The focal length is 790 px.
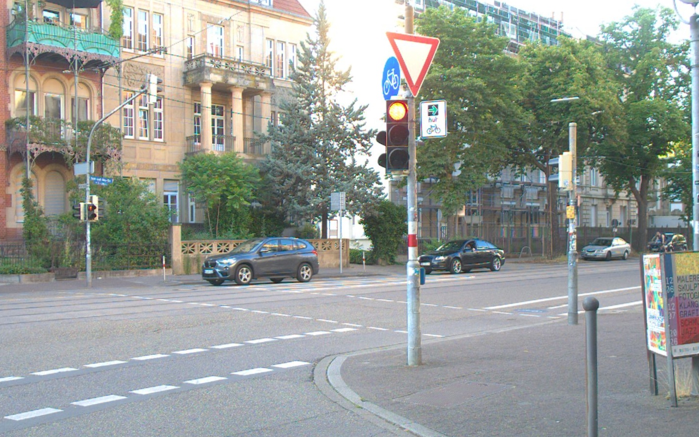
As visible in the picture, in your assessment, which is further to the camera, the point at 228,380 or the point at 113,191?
the point at 113,191

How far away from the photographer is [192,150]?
40792 mm

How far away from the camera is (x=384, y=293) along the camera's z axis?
21.6 m

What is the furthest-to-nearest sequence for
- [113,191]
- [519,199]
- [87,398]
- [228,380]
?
[519,199]
[113,191]
[228,380]
[87,398]

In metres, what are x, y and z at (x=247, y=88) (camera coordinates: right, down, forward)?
(-5.33, -6.48, 41.12)

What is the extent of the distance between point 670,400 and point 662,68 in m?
49.9

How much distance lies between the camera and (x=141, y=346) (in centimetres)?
1125

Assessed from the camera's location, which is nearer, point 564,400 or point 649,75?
point 564,400

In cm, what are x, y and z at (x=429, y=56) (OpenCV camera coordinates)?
(98, -189, 972)

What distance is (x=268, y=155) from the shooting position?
138ft

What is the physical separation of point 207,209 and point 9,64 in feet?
36.1

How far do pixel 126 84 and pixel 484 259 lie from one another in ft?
62.0

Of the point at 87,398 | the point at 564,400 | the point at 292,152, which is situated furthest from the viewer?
the point at 292,152

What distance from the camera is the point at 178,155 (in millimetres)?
40076

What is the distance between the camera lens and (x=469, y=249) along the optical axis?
3438 centimetres

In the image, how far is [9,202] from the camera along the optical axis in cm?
3369

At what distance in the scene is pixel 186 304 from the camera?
18.5m

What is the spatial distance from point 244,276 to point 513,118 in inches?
808

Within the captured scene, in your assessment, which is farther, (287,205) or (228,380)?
(287,205)

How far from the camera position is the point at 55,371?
9258 millimetres

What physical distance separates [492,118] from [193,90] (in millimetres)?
15489

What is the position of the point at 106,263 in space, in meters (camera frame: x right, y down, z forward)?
(-9.72, 1.71, 31.09)

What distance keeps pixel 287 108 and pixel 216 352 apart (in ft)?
96.0
